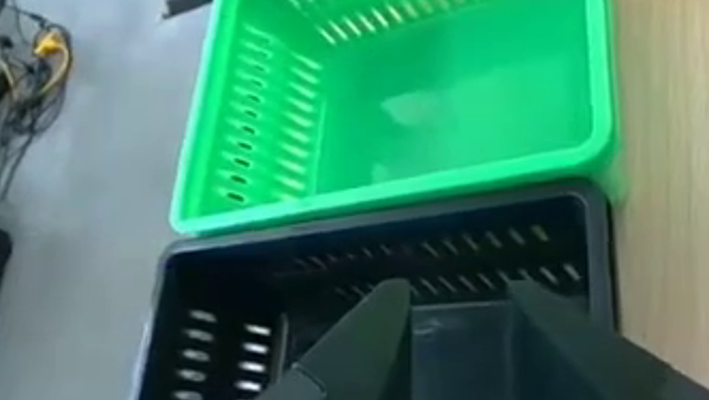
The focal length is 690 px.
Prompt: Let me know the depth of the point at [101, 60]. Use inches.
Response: I'd estimate 101.2 inches.

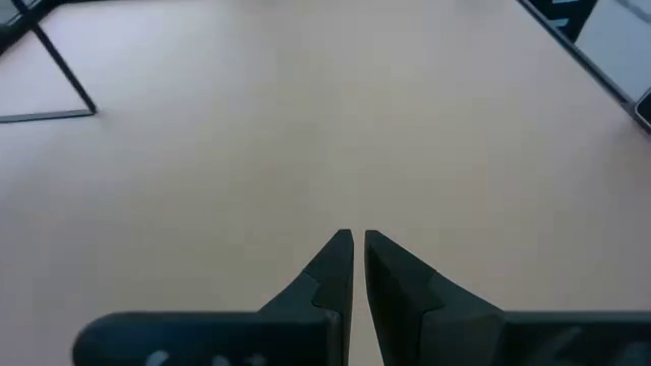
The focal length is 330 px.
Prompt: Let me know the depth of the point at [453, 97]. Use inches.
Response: I'd estimate 13.5 inches.

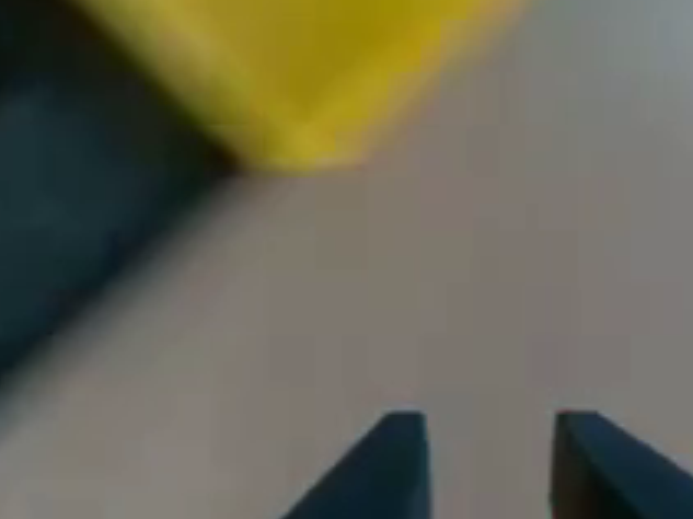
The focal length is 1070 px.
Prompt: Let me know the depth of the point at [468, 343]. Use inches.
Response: I'd estimate 12.7 inches.

